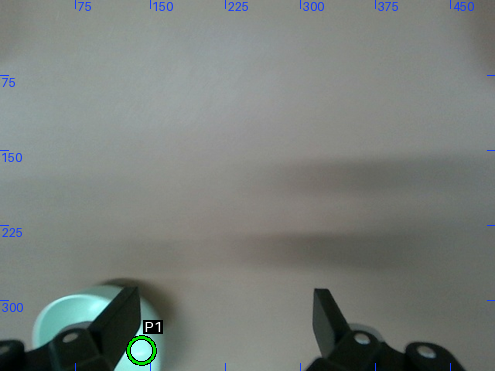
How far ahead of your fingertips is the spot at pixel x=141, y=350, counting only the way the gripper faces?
Close to 15.6 centimeters.
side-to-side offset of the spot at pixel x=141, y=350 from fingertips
From here, 11.0 centimeters to the left.
